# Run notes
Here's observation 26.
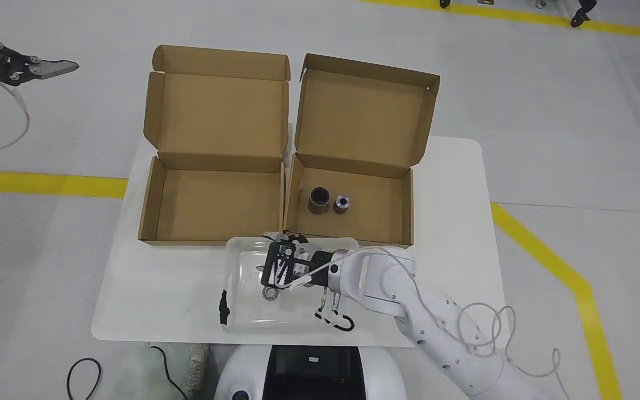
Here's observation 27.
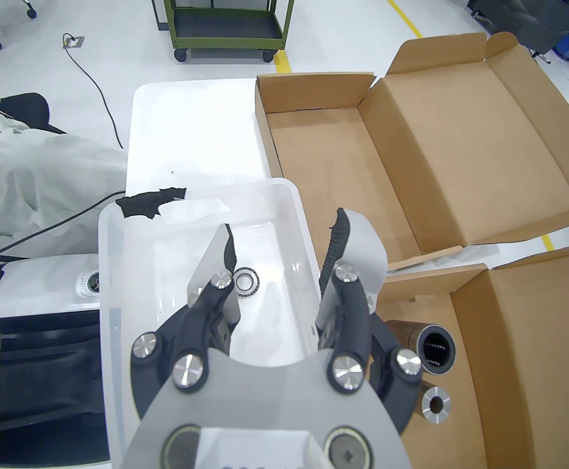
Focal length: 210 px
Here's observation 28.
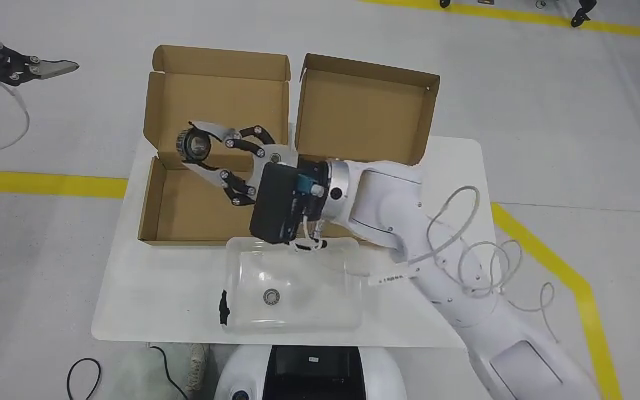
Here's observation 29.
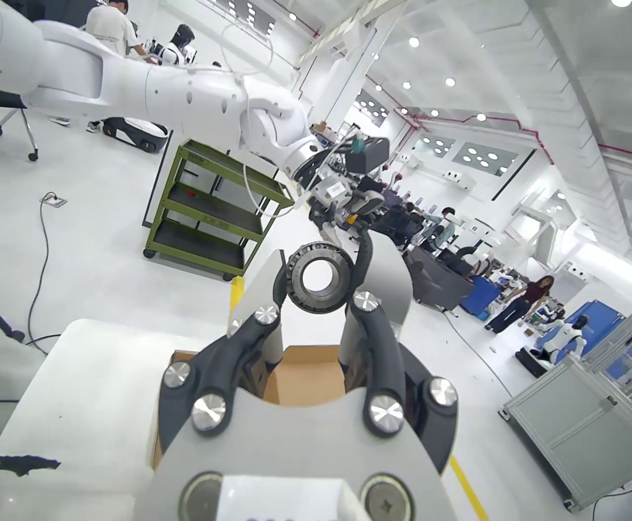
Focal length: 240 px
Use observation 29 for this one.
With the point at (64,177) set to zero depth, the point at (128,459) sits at -126.9 centimeters.
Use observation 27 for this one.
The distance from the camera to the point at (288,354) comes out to 25.7 centimeters.
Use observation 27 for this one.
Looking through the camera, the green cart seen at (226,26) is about 113.8 centimeters away.
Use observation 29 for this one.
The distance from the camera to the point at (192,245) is 154.8 centimeters.
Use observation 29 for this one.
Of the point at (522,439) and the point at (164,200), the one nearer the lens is the point at (164,200).
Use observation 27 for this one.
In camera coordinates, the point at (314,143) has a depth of 36.1 centimeters.
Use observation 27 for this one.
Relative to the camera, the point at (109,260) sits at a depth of 18.8 centimeters.
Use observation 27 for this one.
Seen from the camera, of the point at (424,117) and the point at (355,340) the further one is the point at (424,117).
